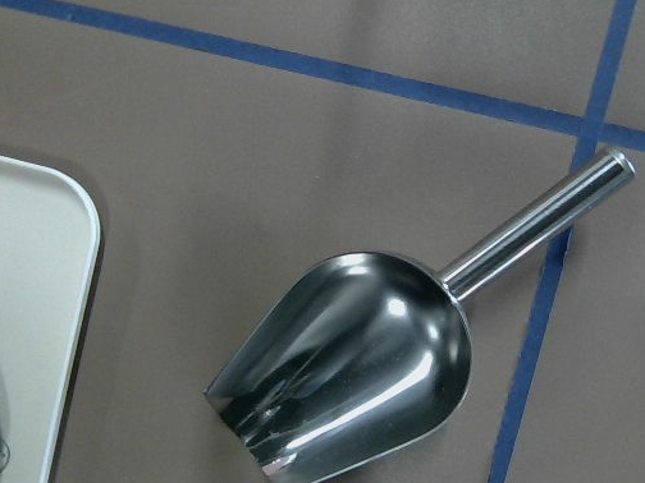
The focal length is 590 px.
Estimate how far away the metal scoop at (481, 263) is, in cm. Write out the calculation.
Physical size ~ 22.9 cm
Edges: (247, 447), (621, 155)
Size in the image = sqrt((621 - 247)**2 + (447 - 155)**2) = 474 px
Depth = focal length * physical size / size in the image = 590 * 22.9 / 474 = 28.5 cm
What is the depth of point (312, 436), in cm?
30.1
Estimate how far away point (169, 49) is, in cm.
31.8
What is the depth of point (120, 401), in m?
0.332
